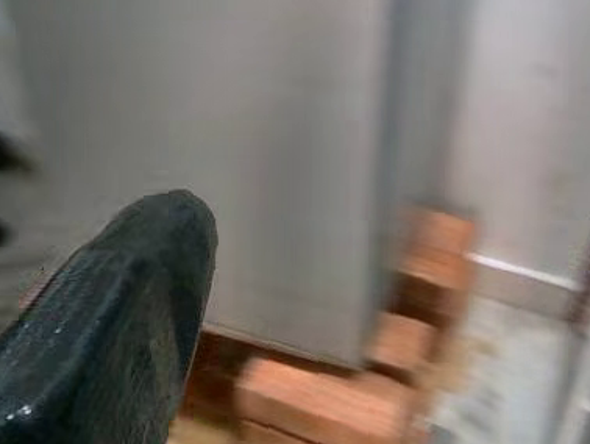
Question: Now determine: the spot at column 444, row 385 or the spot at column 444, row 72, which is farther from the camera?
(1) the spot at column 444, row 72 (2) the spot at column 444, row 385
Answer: 2

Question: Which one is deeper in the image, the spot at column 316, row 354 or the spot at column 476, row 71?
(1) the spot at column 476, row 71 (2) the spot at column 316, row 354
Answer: 1

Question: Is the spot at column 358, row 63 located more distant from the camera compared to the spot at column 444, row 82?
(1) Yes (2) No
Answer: 2

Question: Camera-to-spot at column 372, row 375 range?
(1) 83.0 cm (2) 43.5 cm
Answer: 1

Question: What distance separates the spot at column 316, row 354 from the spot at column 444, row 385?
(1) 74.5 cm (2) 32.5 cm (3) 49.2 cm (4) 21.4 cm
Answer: 2

